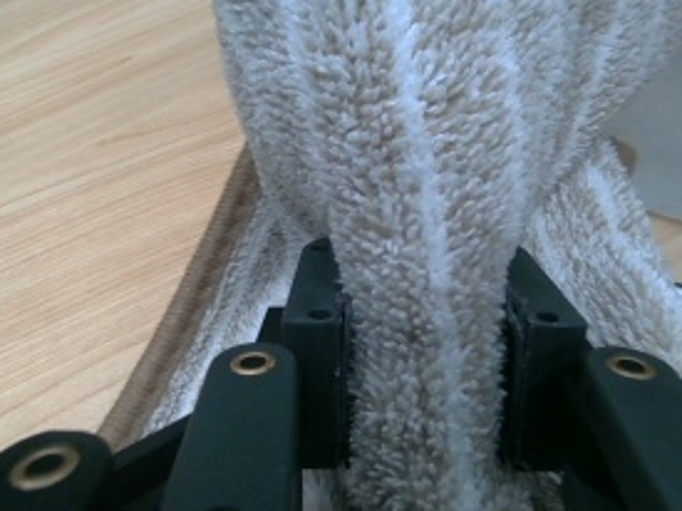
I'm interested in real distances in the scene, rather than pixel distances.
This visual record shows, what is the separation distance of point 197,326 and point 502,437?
7.8cm

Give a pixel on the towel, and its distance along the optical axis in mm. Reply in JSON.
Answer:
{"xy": [427, 202], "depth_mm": 80}

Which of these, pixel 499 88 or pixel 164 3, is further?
pixel 164 3

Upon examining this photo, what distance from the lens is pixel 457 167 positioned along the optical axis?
0.079 m

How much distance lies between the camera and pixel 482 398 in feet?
0.267

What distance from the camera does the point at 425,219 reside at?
3.14 inches

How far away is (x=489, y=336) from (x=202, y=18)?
234 millimetres

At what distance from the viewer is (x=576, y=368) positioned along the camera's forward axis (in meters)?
0.075

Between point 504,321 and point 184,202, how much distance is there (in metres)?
0.124

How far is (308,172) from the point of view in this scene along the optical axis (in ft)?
0.294

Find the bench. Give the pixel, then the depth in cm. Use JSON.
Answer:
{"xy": [18, 202], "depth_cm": 19.3}

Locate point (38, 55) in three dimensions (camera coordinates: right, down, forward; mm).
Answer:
(-147, -97, 264)

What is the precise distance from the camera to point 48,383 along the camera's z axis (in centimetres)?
14.1

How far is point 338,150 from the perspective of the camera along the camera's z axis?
0.268 ft

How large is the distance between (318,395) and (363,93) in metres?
0.044

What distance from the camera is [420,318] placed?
0.081 meters

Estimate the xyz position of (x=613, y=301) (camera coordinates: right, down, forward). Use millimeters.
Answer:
(51, 9, 98)

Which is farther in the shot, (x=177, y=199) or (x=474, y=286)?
(x=177, y=199)

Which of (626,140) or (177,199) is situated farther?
(177,199)
